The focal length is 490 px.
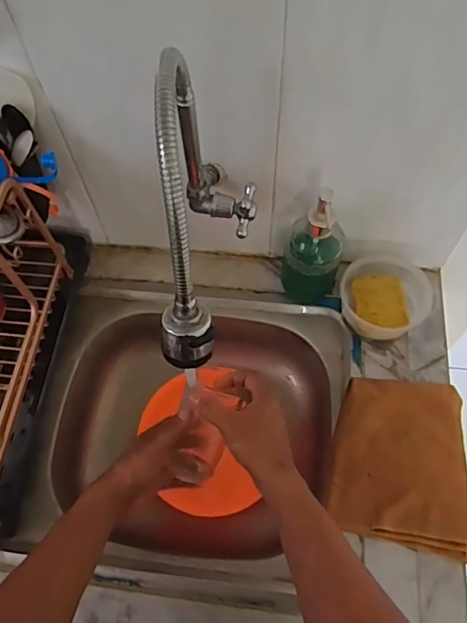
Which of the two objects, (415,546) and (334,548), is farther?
(415,546)

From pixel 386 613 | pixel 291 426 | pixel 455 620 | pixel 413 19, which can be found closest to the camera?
pixel 386 613

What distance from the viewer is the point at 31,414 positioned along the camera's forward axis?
622mm

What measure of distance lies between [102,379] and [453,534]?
503 mm

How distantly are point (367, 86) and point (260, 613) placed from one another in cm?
56.0

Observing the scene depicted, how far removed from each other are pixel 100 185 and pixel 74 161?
0.05 metres

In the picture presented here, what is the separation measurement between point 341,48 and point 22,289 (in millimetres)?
426

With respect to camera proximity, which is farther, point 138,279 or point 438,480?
point 138,279

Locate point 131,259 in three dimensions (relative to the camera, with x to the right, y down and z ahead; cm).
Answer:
(-15.8, -8.0, 76.0)

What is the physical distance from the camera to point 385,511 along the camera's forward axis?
0.57 m

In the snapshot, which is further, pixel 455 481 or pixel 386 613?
pixel 455 481

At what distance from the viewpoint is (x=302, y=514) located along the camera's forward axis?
1.420 feet

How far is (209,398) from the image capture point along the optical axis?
1.665ft

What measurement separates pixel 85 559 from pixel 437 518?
1.312 feet

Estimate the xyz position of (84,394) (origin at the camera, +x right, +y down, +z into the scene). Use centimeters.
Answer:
(-21.8, 12.2, 70.9)

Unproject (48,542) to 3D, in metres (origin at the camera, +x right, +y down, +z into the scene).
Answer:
(-0.167, 0.209, 0.433)

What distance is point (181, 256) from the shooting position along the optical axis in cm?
38.2

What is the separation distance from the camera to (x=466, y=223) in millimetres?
644

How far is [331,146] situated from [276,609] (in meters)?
0.52

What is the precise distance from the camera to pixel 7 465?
0.59 m

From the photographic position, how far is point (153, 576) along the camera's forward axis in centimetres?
55.4

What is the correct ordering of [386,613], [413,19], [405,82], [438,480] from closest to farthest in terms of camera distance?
[386,613] < [413,19] < [405,82] < [438,480]

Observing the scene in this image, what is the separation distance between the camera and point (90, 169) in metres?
0.63
